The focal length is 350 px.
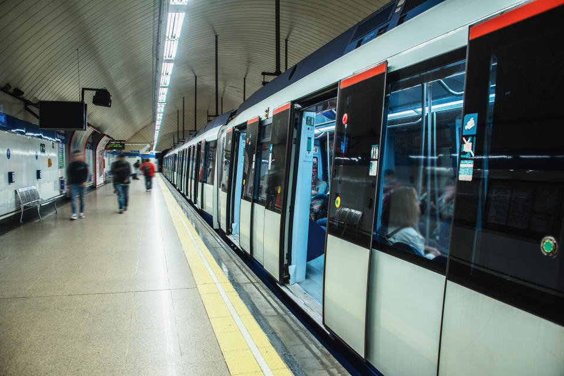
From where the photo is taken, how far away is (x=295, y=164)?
380cm

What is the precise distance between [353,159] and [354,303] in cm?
101

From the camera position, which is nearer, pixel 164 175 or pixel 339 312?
pixel 339 312

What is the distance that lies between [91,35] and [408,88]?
10005 mm

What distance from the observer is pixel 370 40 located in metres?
2.60

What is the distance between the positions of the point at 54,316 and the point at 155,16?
9.57 metres

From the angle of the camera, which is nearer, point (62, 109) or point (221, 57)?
point (62, 109)

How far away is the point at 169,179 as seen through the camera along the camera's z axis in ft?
101

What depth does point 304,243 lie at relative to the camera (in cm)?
398

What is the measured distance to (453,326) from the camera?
1660 millimetres

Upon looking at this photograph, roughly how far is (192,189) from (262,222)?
886cm

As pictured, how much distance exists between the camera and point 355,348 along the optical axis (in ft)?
8.05

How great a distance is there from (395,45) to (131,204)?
1206 cm

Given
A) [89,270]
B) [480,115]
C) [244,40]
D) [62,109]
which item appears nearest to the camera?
[480,115]

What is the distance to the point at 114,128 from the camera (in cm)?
2473

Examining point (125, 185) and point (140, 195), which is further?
point (140, 195)

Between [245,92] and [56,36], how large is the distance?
15.8 metres

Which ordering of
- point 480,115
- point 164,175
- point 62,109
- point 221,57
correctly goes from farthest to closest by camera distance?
point 164,175, point 221,57, point 62,109, point 480,115

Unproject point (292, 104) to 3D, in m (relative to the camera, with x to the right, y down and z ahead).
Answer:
(0.12, -0.89, 3.80)

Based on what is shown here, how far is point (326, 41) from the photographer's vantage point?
12.0 m

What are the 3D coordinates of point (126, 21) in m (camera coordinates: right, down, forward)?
(-4.40, -4.71, 10.02)

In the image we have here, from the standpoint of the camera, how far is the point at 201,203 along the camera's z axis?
10.7 metres

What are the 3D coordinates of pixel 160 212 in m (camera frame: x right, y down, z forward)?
(-3.65, 0.74, 10.63)
